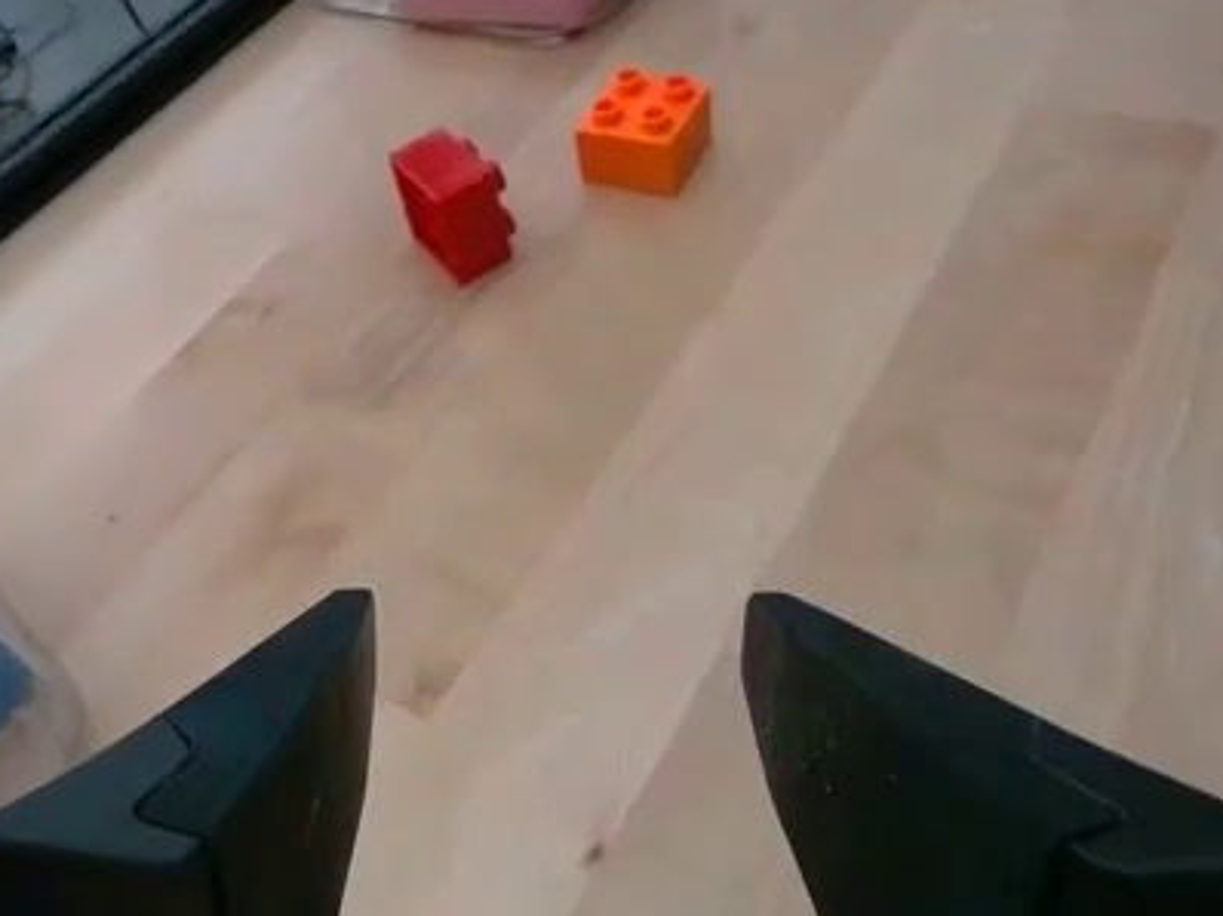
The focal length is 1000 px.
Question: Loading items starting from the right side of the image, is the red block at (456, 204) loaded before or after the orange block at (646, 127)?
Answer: after

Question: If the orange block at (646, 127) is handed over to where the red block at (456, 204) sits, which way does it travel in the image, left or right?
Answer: left

